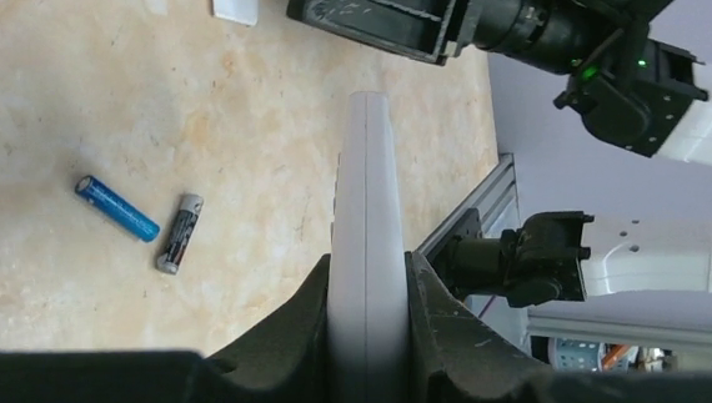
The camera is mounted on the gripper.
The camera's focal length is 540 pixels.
Is the spot at (216, 164) nearer to the point the photo was taken from than the remote at (365, 170)? (yes/no) no
Is the spot at (354, 364) nearer to the camera than the spot at (224, 179), or the other way round? spot at (354, 364)
How far off is the spot at (90, 114) from whoever took this picture in centimetres? A rough figure will do. Number only. 24
Need depth of the spot at (647, 179) from the camera. Report lengths in centimetres. A rough figure will do. Number only. 76
How far does the camera sit from the spot at (499, 1) in centimetres? A rough figure will do. Number only. 33
